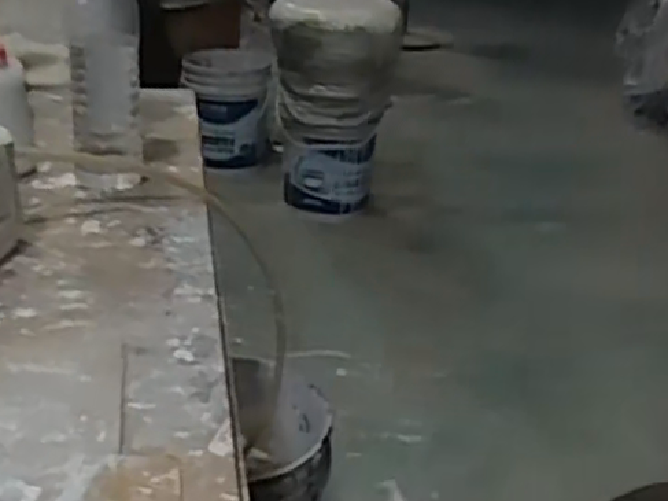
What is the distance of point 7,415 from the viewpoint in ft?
1.558

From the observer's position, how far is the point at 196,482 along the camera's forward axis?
0.449m

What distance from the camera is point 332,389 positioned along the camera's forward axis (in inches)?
83.40

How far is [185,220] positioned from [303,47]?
204.1 centimetres

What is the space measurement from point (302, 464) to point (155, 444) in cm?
70.6

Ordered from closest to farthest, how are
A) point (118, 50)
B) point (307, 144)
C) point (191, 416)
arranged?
point (191, 416), point (118, 50), point (307, 144)

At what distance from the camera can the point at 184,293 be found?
2.039 ft

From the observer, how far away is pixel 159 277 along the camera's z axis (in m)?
0.635

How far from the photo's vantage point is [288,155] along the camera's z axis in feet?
9.398

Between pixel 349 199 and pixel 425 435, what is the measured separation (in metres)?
1.196

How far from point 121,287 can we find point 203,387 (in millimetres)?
136

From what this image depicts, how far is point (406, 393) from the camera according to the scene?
214.1 cm

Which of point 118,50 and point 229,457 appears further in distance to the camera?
point 118,50

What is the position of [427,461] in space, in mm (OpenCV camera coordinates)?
(187, 425, 1833)

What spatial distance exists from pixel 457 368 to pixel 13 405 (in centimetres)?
170.6

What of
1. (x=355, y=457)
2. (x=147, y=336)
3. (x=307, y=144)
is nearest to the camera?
(x=147, y=336)

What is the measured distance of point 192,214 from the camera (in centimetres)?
75.0

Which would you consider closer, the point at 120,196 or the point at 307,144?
the point at 120,196

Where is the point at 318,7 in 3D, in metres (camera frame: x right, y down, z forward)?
(-0.047, -0.733, 2.760)

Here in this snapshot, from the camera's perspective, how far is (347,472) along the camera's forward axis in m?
1.751

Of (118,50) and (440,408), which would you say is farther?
(440,408)

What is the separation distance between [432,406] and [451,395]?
51mm

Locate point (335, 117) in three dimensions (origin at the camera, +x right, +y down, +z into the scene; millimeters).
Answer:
(3, -411, 2821)
